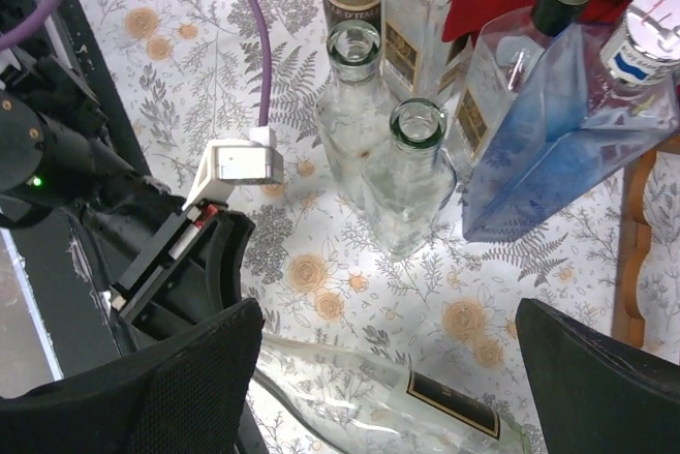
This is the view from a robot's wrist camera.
Q: In an image editor, if I drag the bottle at (594, 113) horizontally until it overlaps the gripper, which direction, left or right, do I drag?
A: left
Q: Which direction, left or right, do you sweep the bottle at (594, 113) to get it farther from the gripper, as the camera sees it?
A: right
Q: If the image were rotated a full 360 degrees, which side would the silver cap at (655, 38) be on, left or right?
A: right
Q: A graduated filter darkens the photo progressively toward its bottom edge. Which of the bottle at (594, 113) or the silver cap at (655, 38) gets darkened more?
A: the bottle
Q: When a scanner sweeps this picture from top to bottom, does it reach the bottle at (594, 113) earlier than the silver cap at (655, 38)?
A: no
